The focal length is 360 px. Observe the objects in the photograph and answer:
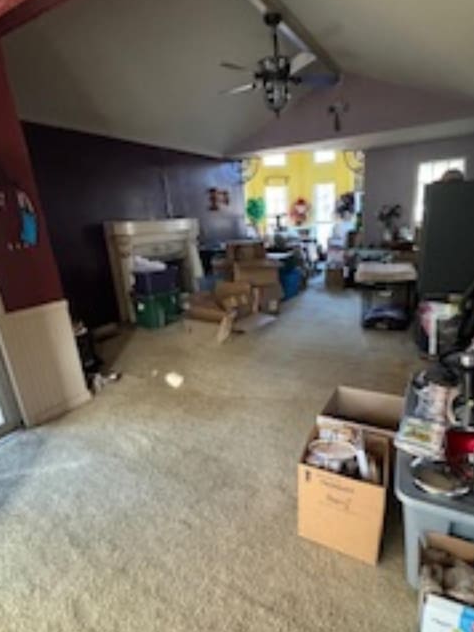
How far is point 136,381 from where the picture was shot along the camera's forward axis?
3.10 metres

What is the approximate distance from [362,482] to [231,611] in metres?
0.64

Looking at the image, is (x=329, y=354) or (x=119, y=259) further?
(x=119, y=259)

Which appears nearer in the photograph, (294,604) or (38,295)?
(294,604)

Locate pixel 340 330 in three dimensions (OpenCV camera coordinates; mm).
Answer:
(1187, 167, 3968)

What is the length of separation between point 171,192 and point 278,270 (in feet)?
7.45

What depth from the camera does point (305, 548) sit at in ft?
4.69

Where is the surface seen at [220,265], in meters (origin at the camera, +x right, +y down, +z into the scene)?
(-0.21, -0.69, 4.99)

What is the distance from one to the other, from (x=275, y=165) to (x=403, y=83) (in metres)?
6.37

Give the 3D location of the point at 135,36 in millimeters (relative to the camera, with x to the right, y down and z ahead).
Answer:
(-940, -2634, 3516)

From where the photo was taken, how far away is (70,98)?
3970mm

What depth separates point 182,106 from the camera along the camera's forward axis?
4974mm

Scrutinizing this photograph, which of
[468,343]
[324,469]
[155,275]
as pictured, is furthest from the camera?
[155,275]

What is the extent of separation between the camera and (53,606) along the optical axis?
1.34 meters

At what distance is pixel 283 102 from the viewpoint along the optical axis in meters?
3.56

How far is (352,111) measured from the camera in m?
5.34

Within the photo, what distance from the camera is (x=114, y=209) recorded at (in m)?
4.89

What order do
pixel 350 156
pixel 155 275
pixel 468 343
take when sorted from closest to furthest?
pixel 468 343 → pixel 155 275 → pixel 350 156

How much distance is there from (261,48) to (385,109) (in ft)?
6.47

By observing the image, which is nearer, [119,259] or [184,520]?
[184,520]

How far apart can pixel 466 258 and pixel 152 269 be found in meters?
3.44

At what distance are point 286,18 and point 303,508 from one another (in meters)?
4.37

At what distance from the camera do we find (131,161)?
5.11m
